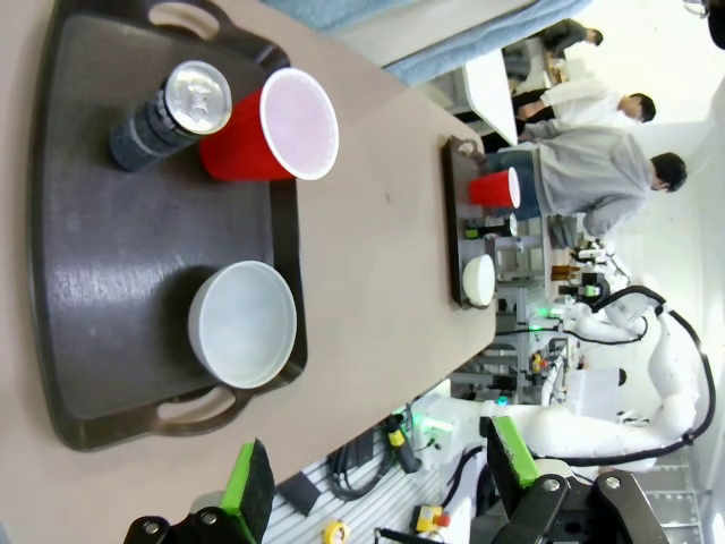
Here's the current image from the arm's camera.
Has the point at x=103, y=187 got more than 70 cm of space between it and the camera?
Nope
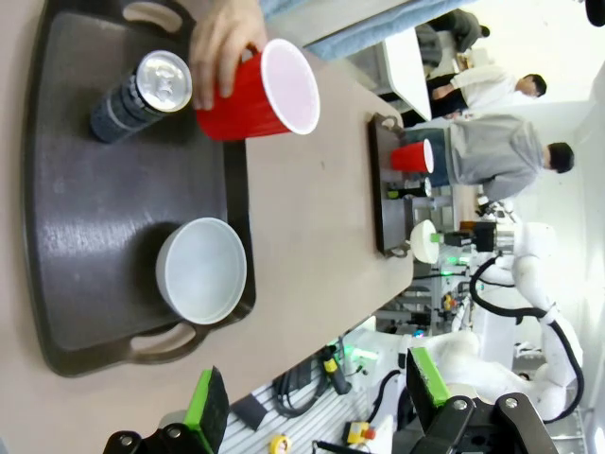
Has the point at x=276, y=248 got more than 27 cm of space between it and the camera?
Yep
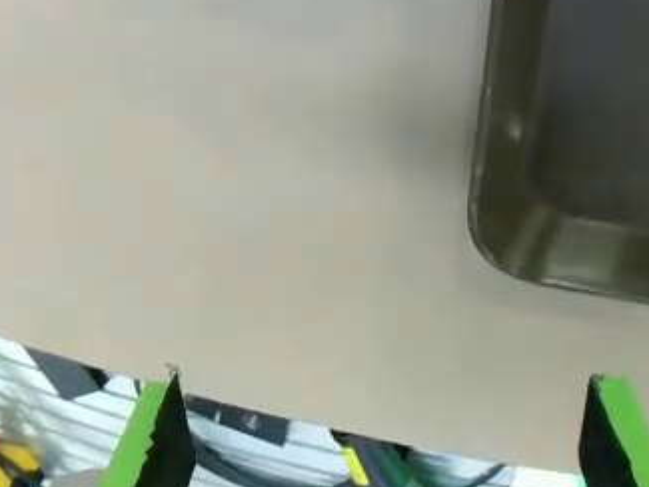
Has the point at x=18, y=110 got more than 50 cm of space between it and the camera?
Nope
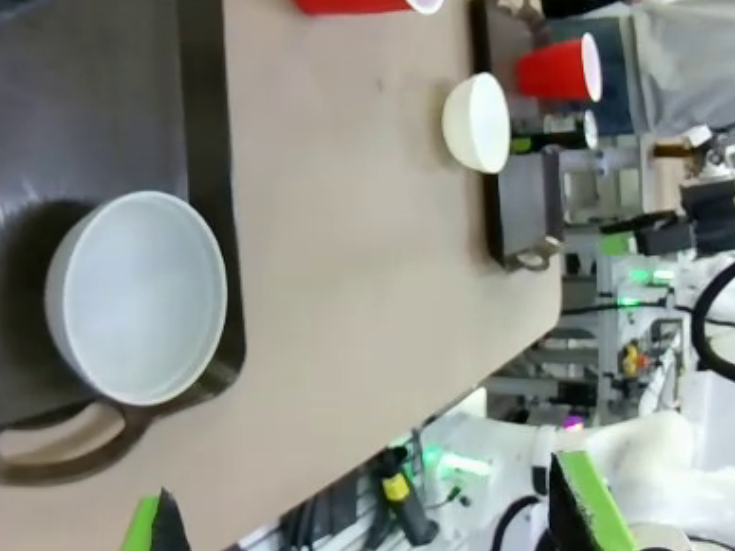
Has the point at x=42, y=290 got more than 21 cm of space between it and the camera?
Yep
